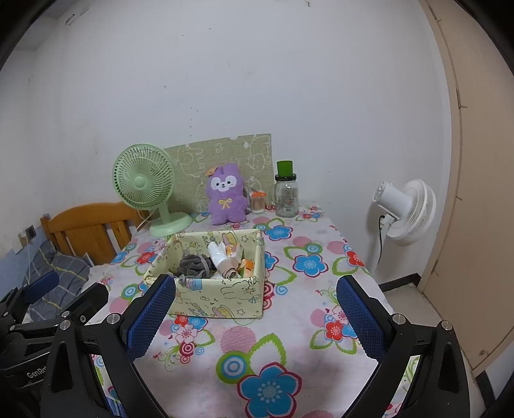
Of the green desk fan at (143, 173) and the pale yellow cartoon-print fabric box, the lower depth value goes to the pale yellow cartoon-print fabric box.
From the image, the width of the purple plush toy is estimated at 0.12 m.
As the crow flies, the pale yellow cartoon-print fabric box at (208, 298) to the green desk fan at (143, 173) is 0.43 m.
